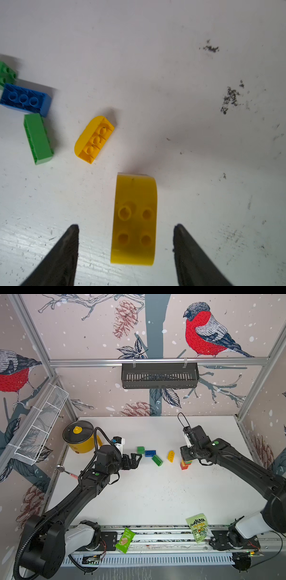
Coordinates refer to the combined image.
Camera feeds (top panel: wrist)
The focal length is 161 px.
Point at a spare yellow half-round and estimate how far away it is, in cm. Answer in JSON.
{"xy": [94, 140], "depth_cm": 23.7}
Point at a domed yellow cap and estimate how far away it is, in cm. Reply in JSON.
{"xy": [134, 220], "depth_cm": 11.2}
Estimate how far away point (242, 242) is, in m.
0.246
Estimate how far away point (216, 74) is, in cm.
28.2
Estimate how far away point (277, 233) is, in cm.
25.0
